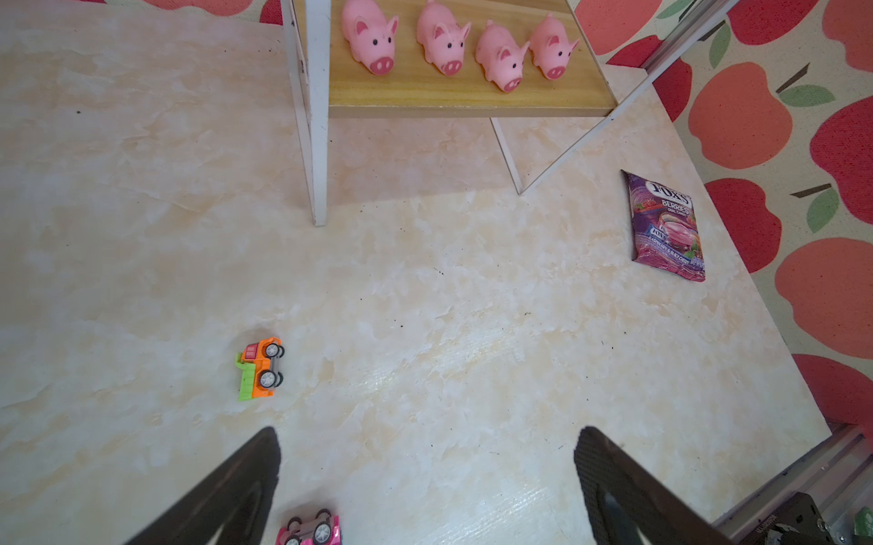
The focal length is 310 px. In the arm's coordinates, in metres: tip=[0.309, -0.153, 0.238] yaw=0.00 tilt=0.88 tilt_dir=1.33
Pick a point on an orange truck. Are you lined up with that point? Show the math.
Orange truck: pixel (256, 360)
Spot straight below the gripper: (363, 412)
Gap right in the image ≈ -0.096 m
Gap up in the image ≈ 0.041 m
Image right, in the arm's axes = (cos(yaw), sin(yaw)) = (cos(0.00), sin(0.00)) = (1.000, 0.000)
Image up, in the arm's axes = (-sin(yaw), cos(yaw)) = (0.000, 1.000)
Move = gap right · image right + gap up · image up = -0.096 · (1.000, 0.000) + 0.041 · (0.000, 1.000) = (-0.096, 0.041) m
Goal = tip + move = (0.309, -0.153) + (-0.096, 0.041) = (0.213, -0.112) m
Distance to move = √((-0.096)² + 0.041²) = 0.104 m
Lined up (within 0.02 m)? 0.104 ≥ 0.02, so no
